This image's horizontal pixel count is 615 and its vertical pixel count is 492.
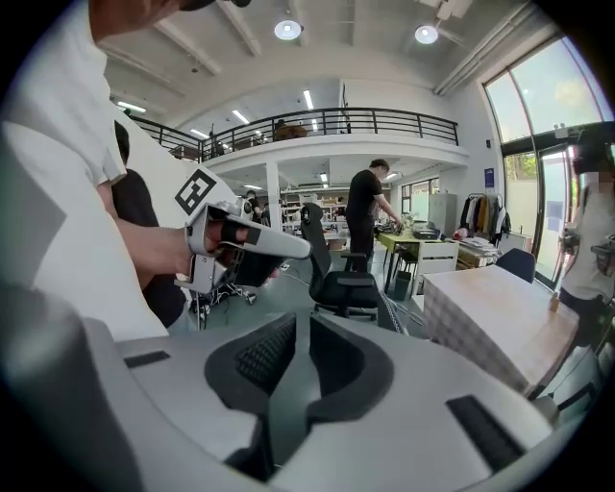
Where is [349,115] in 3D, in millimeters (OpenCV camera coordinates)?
(1048, -3159, 2773)

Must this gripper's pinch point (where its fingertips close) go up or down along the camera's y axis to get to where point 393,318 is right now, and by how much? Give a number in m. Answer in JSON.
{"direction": "down", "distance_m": 0.139}

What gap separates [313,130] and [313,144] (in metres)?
0.641

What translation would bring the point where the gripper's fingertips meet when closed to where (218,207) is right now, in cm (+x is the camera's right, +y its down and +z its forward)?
(-9.4, -9.7, 4.3)

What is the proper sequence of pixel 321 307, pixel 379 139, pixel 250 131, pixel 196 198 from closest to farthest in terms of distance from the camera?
pixel 196 198 < pixel 321 307 < pixel 379 139 < pixel 250 131

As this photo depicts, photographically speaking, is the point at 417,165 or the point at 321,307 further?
the point at 417,165

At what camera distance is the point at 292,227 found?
152.93 inches

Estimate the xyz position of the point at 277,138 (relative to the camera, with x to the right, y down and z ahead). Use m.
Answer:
(-0.797, -2.929, 3.438)

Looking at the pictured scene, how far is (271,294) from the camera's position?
191.1 centimetres

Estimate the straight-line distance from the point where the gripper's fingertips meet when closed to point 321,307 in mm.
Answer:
1584

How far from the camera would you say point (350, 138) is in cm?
277.5

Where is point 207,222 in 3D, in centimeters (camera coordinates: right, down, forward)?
(-11.1, -2.6, 14.4)

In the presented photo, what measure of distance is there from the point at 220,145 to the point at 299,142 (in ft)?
9.070

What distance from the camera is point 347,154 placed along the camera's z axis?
2.982 m

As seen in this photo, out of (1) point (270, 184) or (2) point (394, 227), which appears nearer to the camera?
(2) point (394, 227)

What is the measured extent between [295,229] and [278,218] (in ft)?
1.821

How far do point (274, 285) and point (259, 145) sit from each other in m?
3.347

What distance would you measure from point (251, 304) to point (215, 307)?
46.4 centimetres

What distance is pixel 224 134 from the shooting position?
3.462m

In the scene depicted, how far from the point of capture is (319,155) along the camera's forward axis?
10.042ft

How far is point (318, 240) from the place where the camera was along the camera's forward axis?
1149 millimetres

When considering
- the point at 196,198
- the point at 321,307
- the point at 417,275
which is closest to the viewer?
the point at 196,198

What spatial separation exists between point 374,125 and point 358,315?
406.9 centimetres

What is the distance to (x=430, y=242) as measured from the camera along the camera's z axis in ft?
4.407

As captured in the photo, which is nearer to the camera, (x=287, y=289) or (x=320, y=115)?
(x=287, y=289)

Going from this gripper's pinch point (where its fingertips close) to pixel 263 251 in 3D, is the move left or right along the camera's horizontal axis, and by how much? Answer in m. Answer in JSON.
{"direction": "left", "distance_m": 0.041}

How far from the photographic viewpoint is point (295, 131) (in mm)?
3381
